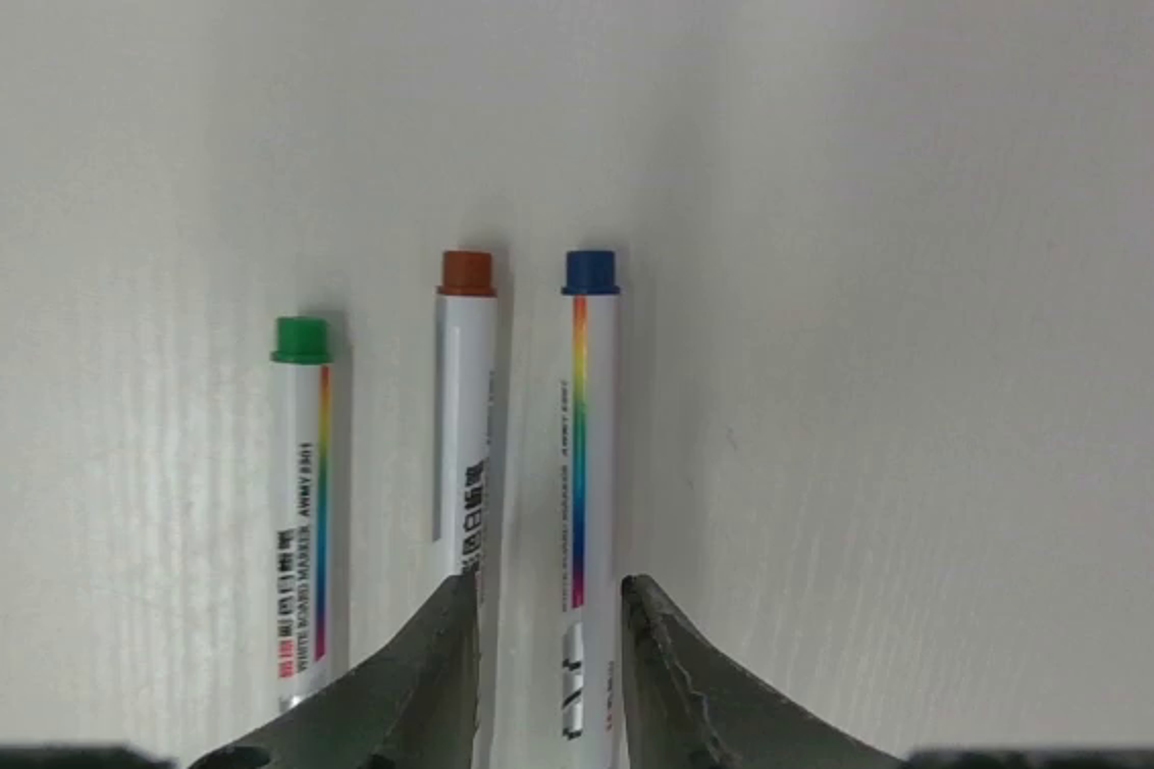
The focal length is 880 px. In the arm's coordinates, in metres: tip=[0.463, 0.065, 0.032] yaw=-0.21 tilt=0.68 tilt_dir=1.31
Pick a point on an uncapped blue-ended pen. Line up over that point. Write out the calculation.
Uncapped blue-ended pen: pixel (588, 470)
Going straight down, the gripper lands at: (545, 552)
Offset right in the image ≈ 0.008 m
Offset up in the image ≈ 0.018 m
Image right, in the arm's axes = (cos(yaw), sin(yaw)) = (cos(-0.21), sin(-0.21)) = (0.978, -0.208)
Image up, in the arm's axes = (-sin(yaw), cos(yaw)) = (0.208, 0.978)
Move = offset right × image right + offset up × image up = 0.008 × (0.978, -0.208) + 0.018 × (0.208, 0.978) = (0.012, 0.016) m
New position = tip + move = (0.463, 0.065) + (0.012, 0.016) = (0.475, 0.081) m
Length of the move = √(0.012² + 0.016²) = 0.02000 m
Lined up before moving (within 0.02 m)? 0.02000 ≥ 0.02, so no
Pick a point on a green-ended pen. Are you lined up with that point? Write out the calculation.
Green-ended pen: pixel (304, 510)
Going straight down, the gripper lands at: (545, 552)
Offset right in the image ≈ -0.044 m
Offset up in the image ≈ 0.011 m
Image right, in the arm's axes = (cos(yaw), sin(yaw)) = (cos(-0.21), sin(-0.21)) = (0.978, -0.208)
Image up, in the arm's axes = (-sin(yaw), cos(yaw)) = (0.208, 0.978)
Move = offset right × image right + offset up × image up = -0.044 × (0.978, -0.208) + 0.011 × (0.208, 0.978) = (-0.041, 0.020) m
New position = tip + move = (0.463, 0.065) + (-0.041, 0.020) = (0.422, 0.085) m
Length of the move = √((-0.041)² + 0.020²) = 0.046 m
Lined up (within 0.02 m)? 0.046 ≥ 0.02, so no
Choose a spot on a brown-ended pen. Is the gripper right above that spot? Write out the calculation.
Brown-ended pen: pixel (465, 408)
Going straight down, the gripper lands at: (545, 552)
Offset right in the image ≈ -0.014 m
Offset up in the image ≈ 0.030 m
Image right, in the arm's axes = (cos(yaw), sin(yaw)) = (cos(-0.21), sin(-0.21)) = (0.978, -0.208)
Image up, in the arm's axes = (-sin(yaw), cos(yaw)) = (0.208, 0.978)
Move = offset right × image right + offset up × image up = -0.014 × (0.978, -0.208) + 0.030 × (0.208, 0.978) = (-0.007, 0.032) m
New position = tip + move = (0.463, 0.065) + (-0.007, 0.032) = (0.456, 0.097) m
Length of the move = √((-0.007)² + 0.032²) = 0.033 m
Lined up (within 0.02 m)? 0.033 ≥ 0.02, so no
